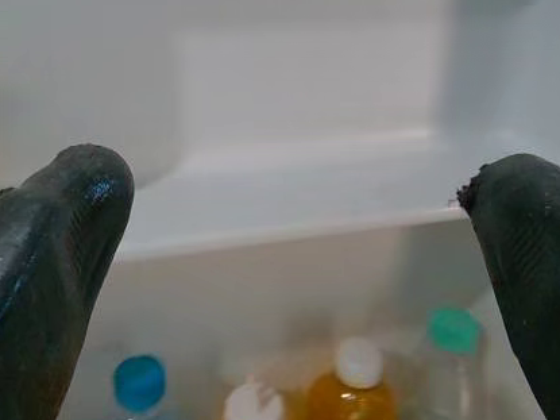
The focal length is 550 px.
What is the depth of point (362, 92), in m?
0.29
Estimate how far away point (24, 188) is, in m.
0.08
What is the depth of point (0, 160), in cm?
25.2
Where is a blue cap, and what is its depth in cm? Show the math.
Position in the image: (138, 378)
Edge pixels: (114, 384), (165, 384)
Apparent size = 165 − 114 = 51 px
Real size ≈ 2.8 cm
Depth = focal length × real size ÷ apparent size = 550 × 2.8 ÷ 51 = 30.2 cm
